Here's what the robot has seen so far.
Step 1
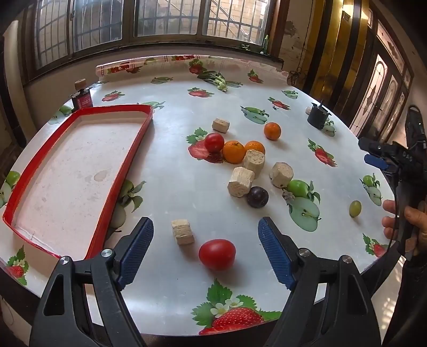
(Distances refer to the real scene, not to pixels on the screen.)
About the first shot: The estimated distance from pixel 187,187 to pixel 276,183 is 4.9in.
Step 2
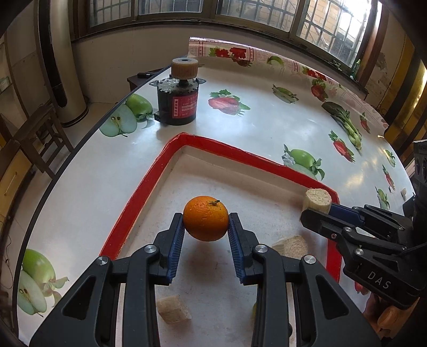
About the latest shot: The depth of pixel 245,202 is 6.5in.
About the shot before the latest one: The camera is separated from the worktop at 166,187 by 8.1in.
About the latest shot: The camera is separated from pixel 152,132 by 8.3in.
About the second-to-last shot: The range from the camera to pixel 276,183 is 8.6in.
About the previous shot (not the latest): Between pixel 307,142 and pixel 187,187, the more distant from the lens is pixel 307,142.
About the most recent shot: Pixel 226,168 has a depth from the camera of 7.2in.
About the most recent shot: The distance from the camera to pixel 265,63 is 12.5in.
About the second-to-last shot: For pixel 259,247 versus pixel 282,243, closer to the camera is pixel 282,243.
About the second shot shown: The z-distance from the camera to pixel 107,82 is 49.3in.
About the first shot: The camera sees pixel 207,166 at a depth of 9.4in.
